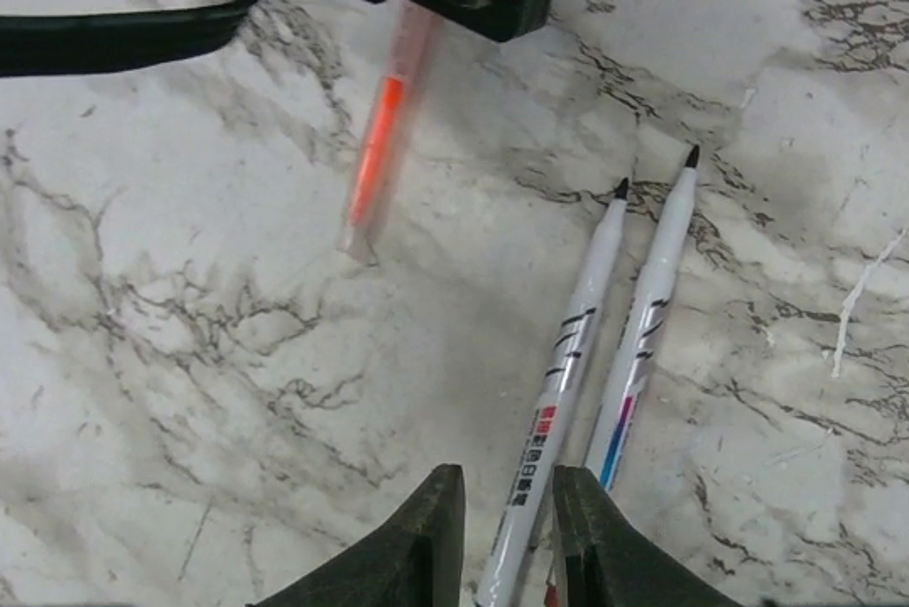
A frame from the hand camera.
**Question:** In the camera image, which one lacks the other on its right side: the orange pen at (416, 21) or the white pen at (556, 403)?
**Answer:** the white pen

**Question:** An arrow in the image starts at the orange pen at (416, 21) and ends at the white pen at (556, 403). Ignoring vertical movement, which way does it point, left or right?
**Answer:** right

